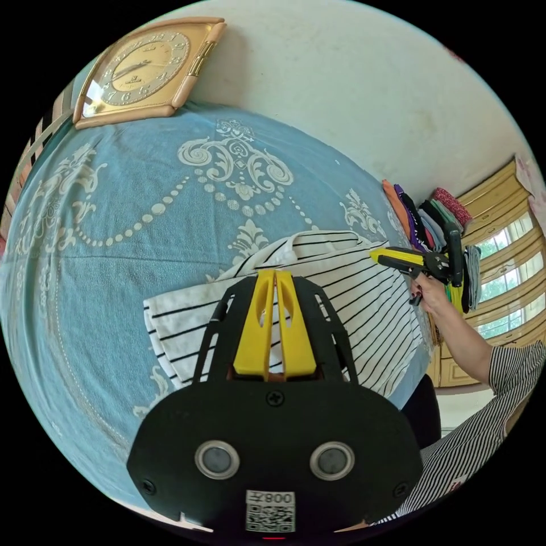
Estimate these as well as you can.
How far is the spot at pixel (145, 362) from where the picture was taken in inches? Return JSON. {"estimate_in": 7.0}
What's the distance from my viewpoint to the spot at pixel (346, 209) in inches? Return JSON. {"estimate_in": 22.5}
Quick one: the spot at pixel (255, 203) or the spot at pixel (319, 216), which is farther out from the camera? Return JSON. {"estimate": "spot at pixel (319, 216)"}
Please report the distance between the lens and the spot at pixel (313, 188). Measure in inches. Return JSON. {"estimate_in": 19.8}
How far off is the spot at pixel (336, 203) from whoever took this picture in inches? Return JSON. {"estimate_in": 21.5}
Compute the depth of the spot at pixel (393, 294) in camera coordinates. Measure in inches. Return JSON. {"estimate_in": 21.1}
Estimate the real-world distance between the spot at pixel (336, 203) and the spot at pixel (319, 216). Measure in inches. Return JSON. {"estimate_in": 6.1}
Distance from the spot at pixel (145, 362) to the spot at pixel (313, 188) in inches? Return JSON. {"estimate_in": 25.4}
